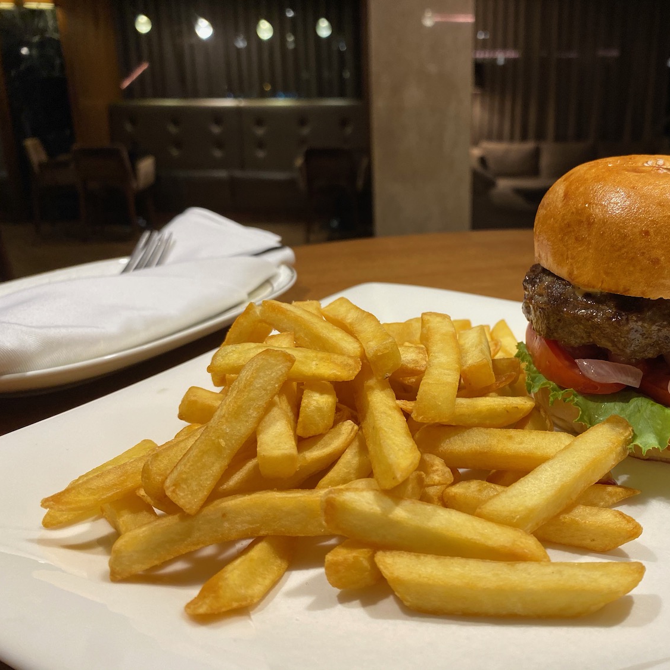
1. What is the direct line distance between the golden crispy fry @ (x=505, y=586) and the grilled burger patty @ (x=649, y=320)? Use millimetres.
Around 120 mm
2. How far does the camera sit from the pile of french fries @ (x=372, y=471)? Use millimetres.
Around 246 mm
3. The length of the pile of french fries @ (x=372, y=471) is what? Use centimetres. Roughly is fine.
Around 18 cm
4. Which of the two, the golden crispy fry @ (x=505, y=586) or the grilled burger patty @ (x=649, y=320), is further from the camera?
The grilled burger patty
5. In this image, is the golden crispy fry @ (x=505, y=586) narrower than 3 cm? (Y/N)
Y
